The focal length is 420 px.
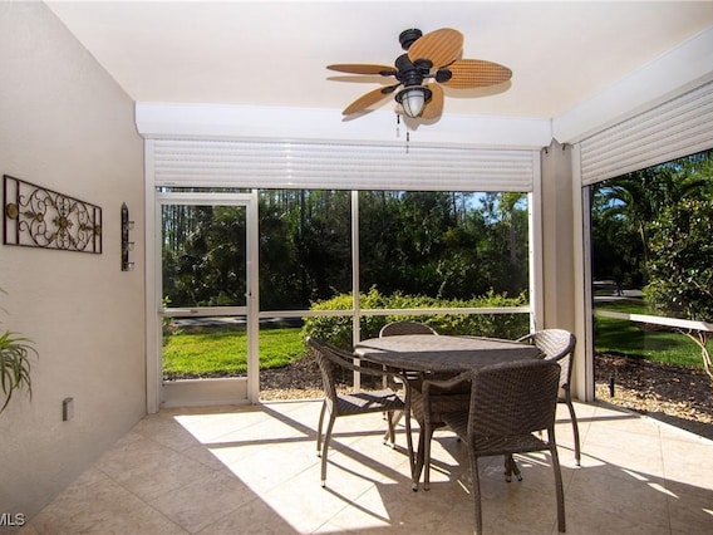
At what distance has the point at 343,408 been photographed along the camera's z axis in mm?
2475

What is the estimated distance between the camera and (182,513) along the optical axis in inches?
85.8

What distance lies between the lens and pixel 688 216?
3.16m

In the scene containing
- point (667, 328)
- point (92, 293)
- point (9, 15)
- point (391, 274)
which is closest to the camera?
point (9, 15)

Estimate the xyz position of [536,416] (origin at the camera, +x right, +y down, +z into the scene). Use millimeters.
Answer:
(882, 730, 2080)

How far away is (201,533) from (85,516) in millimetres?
668

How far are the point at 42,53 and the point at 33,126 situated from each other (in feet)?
1.40

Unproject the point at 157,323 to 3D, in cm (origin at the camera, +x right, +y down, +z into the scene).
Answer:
(-182, 51, 372)

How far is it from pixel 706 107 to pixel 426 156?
6.77ft

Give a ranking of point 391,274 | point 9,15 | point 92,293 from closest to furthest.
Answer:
point 9,15 → point 92,293 → point 391,274

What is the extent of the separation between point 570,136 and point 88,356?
4313 millimetres

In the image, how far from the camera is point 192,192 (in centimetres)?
382

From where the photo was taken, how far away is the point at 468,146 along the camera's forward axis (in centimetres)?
414

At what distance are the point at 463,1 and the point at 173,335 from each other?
345 cm

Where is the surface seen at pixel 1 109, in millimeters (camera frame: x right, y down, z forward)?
(-1665, -740, 1888)

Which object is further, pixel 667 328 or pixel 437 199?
pixel 437 199

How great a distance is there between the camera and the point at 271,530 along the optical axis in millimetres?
2034

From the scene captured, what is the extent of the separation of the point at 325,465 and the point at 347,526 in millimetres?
427

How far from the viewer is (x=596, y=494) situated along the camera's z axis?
2.41m

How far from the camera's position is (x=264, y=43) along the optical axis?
265 centimetres

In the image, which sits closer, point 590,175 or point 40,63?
point 40,63

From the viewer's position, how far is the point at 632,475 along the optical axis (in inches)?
103
